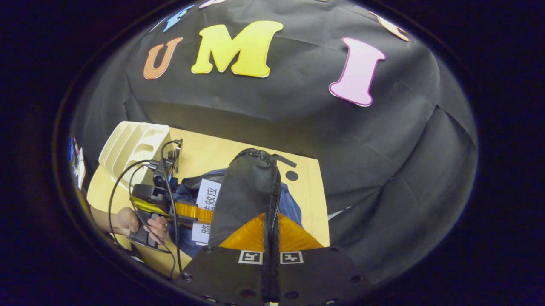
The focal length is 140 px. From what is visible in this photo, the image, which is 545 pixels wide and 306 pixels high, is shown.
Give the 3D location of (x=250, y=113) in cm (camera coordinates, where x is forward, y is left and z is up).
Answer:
(52.9, 7.8, 24.1)

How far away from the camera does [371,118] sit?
1.335ft

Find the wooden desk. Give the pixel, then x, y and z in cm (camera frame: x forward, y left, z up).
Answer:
(205, 153), at (58.6, 29.6, 6.7)

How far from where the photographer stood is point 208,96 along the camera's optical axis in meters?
0.499

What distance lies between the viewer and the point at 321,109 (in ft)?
1.493

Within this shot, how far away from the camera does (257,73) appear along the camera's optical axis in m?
0.403

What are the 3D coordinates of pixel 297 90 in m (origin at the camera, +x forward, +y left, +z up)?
(0.422, -0.096, 0.303)

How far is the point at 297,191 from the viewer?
0.521 meters

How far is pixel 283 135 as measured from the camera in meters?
0.587

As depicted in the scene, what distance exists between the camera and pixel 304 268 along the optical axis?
53mm

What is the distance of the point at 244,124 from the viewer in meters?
0.579

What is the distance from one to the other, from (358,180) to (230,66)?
0.829 meters

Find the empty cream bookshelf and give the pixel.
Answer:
[132, 148]

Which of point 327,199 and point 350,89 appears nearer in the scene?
point 350,89

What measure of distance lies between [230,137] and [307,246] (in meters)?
0.660

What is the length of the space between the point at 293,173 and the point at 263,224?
18.95 inches

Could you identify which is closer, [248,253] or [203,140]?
[248,253]

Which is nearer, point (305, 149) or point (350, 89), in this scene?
point (350, 89)

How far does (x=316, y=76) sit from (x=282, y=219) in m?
0.486
